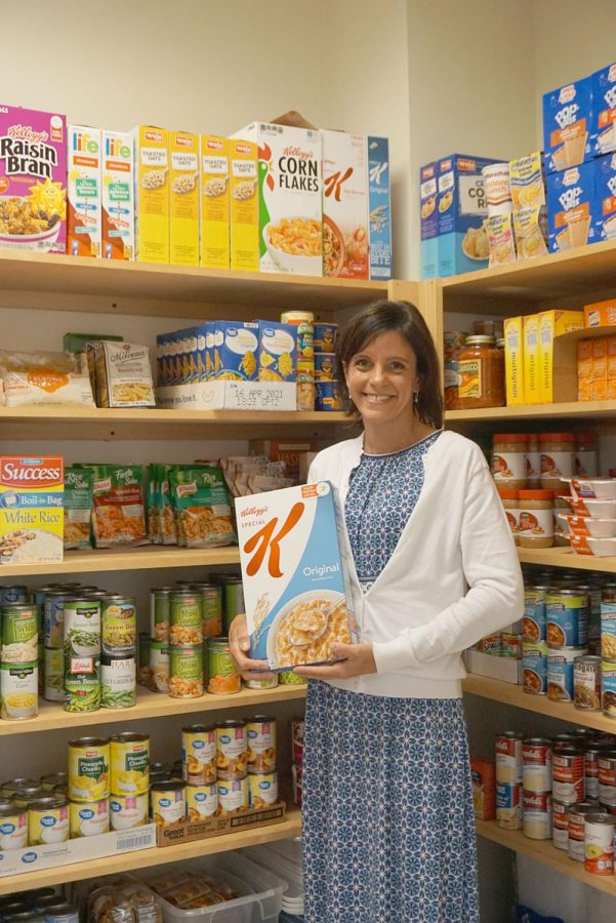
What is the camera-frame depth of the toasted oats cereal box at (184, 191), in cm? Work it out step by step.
Edge pixels: (184, 132), (184, 266)
Physical size across the view ≈ 33.0 cm
Apparent size = 266 - 132 = 134 px
Focal length ≈ 1000 px
Depth = focal length · physical size / apparent size = 1000 · 33.0 / 134 = 246.3 cm
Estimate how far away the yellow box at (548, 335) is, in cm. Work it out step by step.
Edge pixels: (551, 310), (552, 402)
Physical size across the view ≈ 21.9 cm
Apparent size = √((552 - 551)² + (402 - 310)²) = 92 px
Depth = focal length · physical size / apparent size = 1000 · 21.9 / 92 = 238.0 cm
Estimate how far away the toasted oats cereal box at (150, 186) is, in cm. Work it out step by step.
Edge pixels: (151, 126), (153, 264)
Physical size across the view ≈ 33.4 cm
Apparent size = √((153 - 151)² + (264 - 126)²) = 138 px
Depth = focal length · physical size / apparent size = 1000 · 33.4 / 138 = 242.0 cm
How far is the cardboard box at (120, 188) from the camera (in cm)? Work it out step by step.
Edge pixels: (118, 132), (118, 260)
Physical size across the view ≈ 30.7 cm
Apparent size = 260 - 132 = 128 px
Depth = focal length · physical size / apparent size = 1000 · 30.7 / 128 = 239.8 cm
